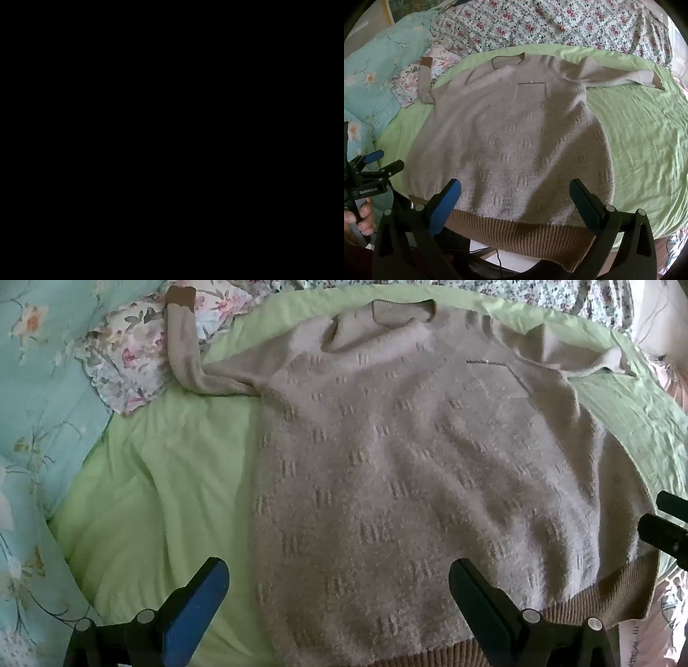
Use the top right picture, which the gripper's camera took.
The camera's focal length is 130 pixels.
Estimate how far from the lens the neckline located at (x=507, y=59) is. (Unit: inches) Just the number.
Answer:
18
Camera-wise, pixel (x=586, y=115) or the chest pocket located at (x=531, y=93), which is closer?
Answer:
pixel (x=586, y=115)
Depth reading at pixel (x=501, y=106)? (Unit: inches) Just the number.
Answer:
12
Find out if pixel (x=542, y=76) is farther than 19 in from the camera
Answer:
nope
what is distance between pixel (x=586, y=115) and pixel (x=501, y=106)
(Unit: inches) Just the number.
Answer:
8
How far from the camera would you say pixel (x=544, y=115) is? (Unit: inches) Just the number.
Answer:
10
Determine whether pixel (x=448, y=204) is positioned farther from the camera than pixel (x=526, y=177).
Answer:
nope
